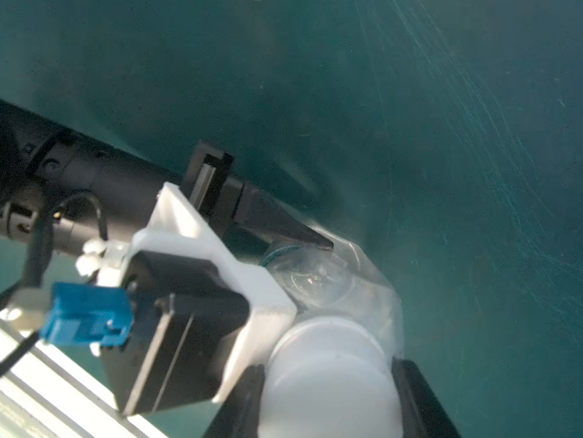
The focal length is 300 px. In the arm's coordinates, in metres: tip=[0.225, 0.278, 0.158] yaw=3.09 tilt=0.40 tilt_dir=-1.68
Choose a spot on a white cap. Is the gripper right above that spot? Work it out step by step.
White cap: pixel (330, 432)
Where the gripper would land: (319, 383)
Gap right in the image ~ 0.002 m
Gap up in the image ~ -0.004 m
Image right, in the arm's axes = (cos(yaw), sin(yaw)) = (cos(3.09), sin(3.09)) = (-0.999, 0.052)
Image up, in the arm's axes = (-sin(yaw), cos(yaw)) = (-0.052, -0.999)
Move = gap right * image right + gap up * image up = 0.002 * (-0.999, 0.052) + (-0.004) * (-0.052, -0.999) = (-0.002, 0.004) m
Target = tip + move = (0.225, 0.278) + (-0.002, 0.004) = (0.223, 0.282) m
Distance to move = sqrt((-0.002)**2 + 0.004**2) = 0.004 m
Lined up (within 0.02 m)? 0.004 < 0.02, so yes
